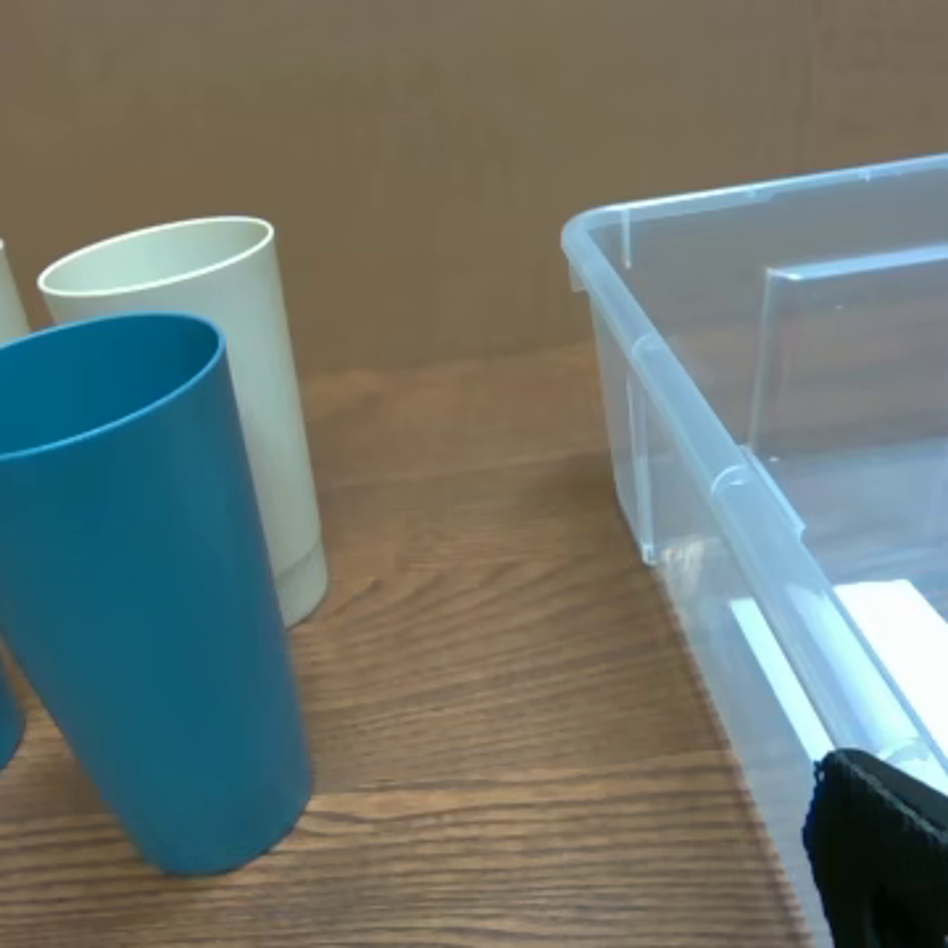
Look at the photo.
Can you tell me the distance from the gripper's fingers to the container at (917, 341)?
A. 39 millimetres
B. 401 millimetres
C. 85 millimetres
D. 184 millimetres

B

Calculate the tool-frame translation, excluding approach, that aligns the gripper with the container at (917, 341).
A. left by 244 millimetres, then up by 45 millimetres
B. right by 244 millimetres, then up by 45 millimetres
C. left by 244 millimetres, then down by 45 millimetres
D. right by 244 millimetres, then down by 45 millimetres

D

